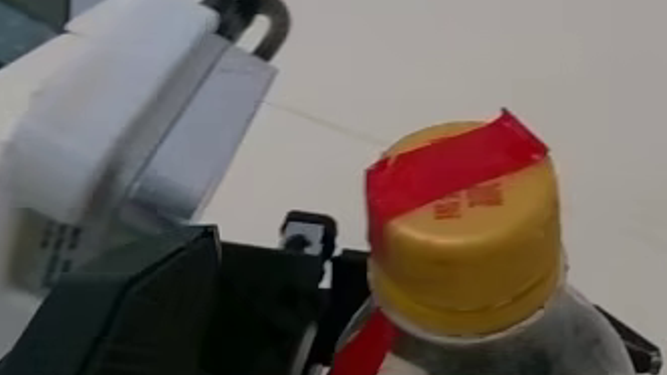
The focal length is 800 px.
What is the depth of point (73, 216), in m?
0.109
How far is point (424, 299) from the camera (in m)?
0.116
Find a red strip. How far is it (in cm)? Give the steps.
Location: (408, 180)
Edge pixels: (369, 209), (522, 126)
Apparent size = √((522 − 369)² + (209 − 126)²) = 174 px
Physical size ≈ 2.6 cm
Depth = focal length × physical size / apparent size = 800 × 2.6 / 174 = 12.0 cm
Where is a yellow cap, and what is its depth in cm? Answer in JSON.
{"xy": [466, 265], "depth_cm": 10.9}
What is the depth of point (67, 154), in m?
0.105
